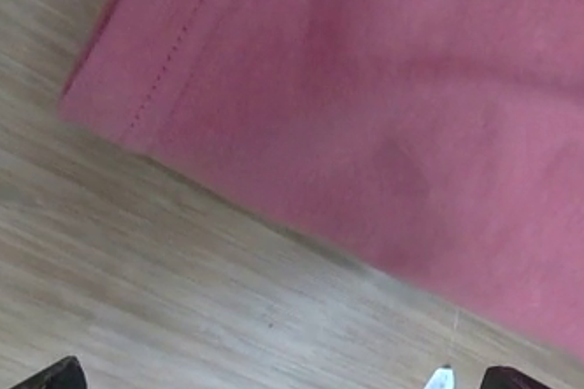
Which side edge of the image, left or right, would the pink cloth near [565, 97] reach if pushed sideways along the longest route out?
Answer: Left
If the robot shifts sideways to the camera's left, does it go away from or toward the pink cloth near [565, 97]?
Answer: Away from
